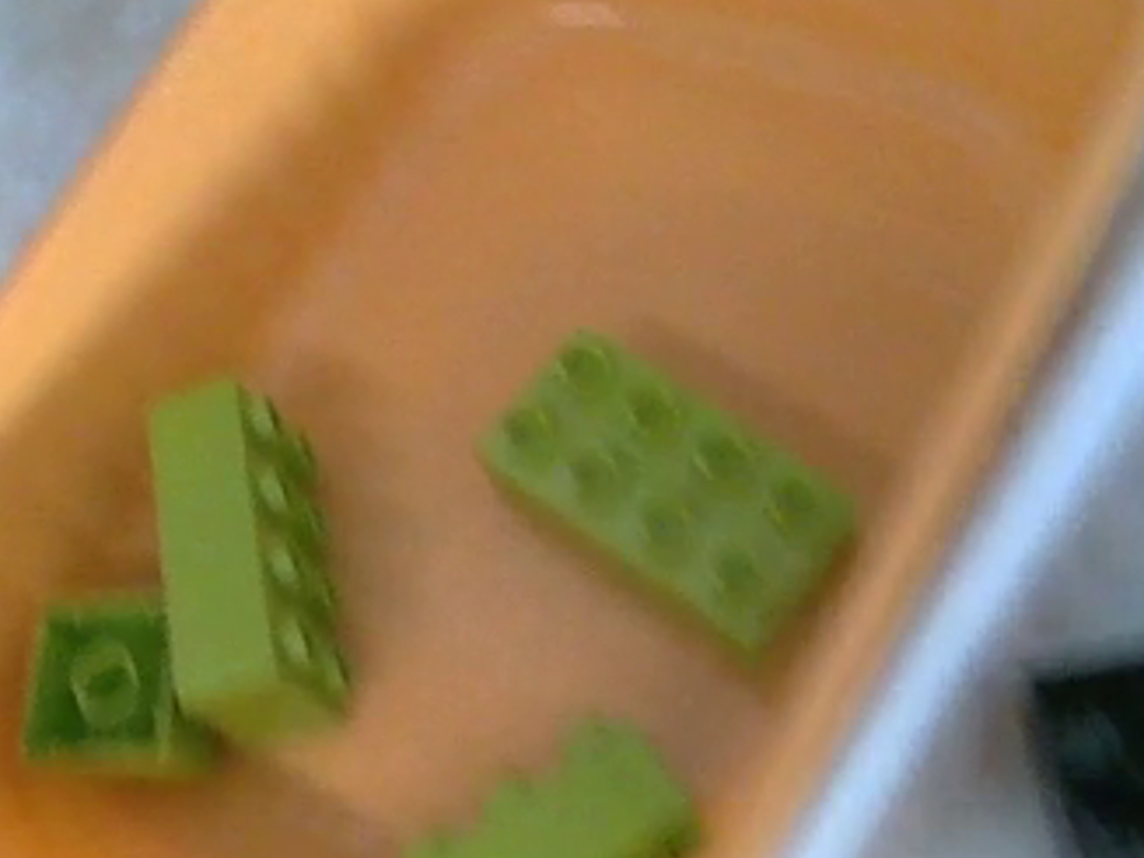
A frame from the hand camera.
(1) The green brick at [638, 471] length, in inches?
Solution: 2.5 in
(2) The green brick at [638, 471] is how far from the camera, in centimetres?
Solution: 24.5 cm
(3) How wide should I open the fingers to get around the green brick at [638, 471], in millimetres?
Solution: 33 mm
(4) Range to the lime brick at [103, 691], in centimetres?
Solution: 26.2 cm
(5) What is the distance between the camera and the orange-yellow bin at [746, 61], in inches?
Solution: 11.3 in
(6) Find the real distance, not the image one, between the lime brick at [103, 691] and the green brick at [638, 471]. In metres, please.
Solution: 0.108 m
